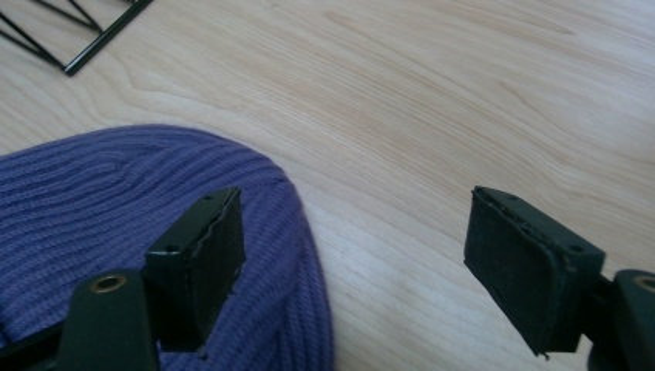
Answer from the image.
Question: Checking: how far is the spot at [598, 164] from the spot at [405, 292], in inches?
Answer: 4.8 in

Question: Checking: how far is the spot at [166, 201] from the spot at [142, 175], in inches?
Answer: 0.7 in

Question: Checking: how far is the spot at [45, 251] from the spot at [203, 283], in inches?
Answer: 5.0 in

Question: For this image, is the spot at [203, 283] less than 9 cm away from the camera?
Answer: yes

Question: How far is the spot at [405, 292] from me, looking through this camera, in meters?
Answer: 0.152 m

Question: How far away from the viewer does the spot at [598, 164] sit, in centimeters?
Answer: 17.2 cm

